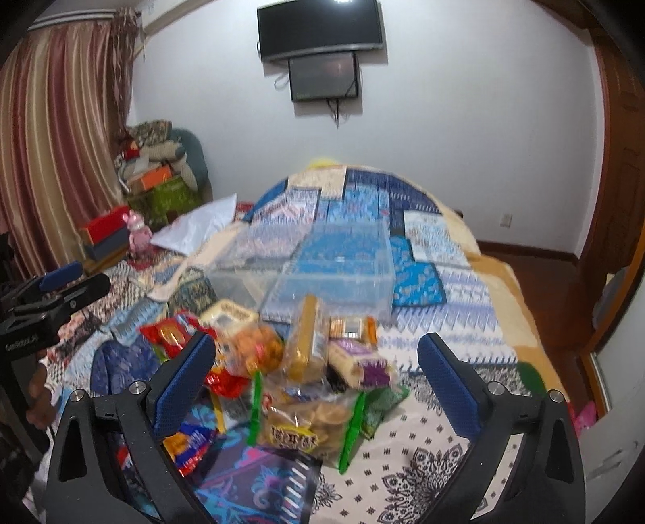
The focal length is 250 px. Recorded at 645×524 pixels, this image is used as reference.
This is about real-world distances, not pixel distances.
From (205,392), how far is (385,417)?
193 millimetres

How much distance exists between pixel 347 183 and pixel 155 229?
145.8 centimetres

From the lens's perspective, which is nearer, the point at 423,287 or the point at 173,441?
the point at 173,441

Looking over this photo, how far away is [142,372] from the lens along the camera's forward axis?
0.274 metres

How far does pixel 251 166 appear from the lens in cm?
159.1

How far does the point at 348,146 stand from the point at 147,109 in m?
1.755

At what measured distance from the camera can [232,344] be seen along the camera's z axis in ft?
0.766

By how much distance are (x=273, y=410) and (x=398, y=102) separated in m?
1.515

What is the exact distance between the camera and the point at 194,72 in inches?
48.64

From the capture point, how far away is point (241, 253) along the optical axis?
47.2cm

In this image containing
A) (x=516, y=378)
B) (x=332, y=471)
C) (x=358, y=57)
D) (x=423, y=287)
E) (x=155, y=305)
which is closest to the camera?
(x=332, y=471)

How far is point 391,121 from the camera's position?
1.218 meters

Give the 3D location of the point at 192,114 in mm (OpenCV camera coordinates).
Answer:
(-918, -1138, 1435)

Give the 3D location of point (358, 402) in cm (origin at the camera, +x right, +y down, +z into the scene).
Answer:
(3.5, 10.8, 17.7)

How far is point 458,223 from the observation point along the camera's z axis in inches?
23.24

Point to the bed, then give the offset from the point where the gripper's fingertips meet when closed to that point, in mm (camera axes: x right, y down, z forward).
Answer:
(406,440), offset (82, 121, 46)

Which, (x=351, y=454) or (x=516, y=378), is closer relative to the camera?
(x=351, y=454)

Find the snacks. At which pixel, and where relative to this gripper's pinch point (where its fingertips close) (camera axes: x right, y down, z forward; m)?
(298, 375), offset (-0.015, 0.056, 0.070)

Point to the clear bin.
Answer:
(323,266)

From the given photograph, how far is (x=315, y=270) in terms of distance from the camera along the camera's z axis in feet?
1.408
